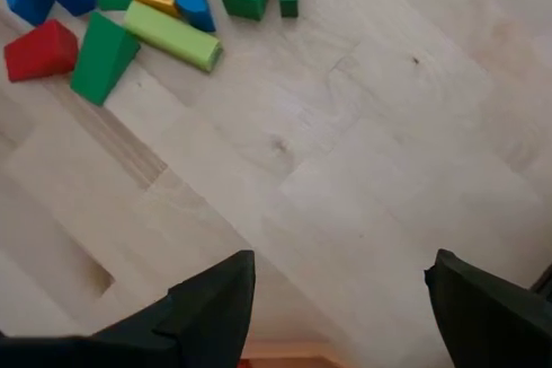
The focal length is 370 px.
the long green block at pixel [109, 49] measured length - 2.5 inches
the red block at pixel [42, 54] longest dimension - 2.3 inches
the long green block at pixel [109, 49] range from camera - 11.0 inches
